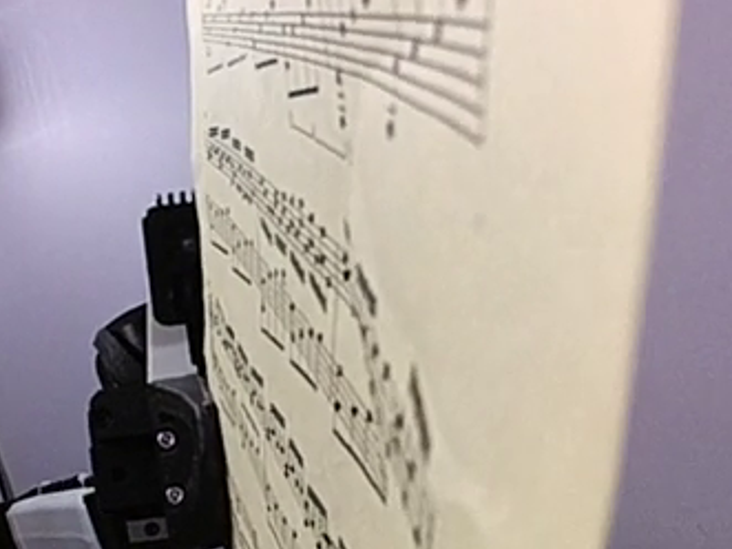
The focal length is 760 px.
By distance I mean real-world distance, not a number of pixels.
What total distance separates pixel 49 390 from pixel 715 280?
25.92 inches

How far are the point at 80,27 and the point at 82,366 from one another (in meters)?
0.346

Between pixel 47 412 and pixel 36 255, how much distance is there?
156 mm

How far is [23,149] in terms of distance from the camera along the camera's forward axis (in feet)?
2.322

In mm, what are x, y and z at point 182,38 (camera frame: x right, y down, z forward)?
(-182, -234, 711)

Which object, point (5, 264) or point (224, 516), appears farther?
point (5, 264)

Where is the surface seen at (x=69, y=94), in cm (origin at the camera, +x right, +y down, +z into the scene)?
(-30.0, -18.2, 71.0)

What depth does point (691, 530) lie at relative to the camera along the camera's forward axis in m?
0.664

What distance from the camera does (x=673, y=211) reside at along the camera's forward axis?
0.685m

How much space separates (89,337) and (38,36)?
321mm

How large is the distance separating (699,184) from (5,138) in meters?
0.701

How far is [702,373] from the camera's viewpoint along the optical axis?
2.213ft

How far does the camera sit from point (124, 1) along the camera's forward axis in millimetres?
715

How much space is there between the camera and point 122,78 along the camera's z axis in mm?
709

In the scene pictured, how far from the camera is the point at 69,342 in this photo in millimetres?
694

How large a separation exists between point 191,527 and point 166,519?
0.013 m

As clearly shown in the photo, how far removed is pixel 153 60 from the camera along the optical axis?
710 millimetres

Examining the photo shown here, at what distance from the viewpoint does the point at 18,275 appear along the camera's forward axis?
699 millimetres

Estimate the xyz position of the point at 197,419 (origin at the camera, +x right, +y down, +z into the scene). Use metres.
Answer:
(-0.056, 0.048, 0.244)
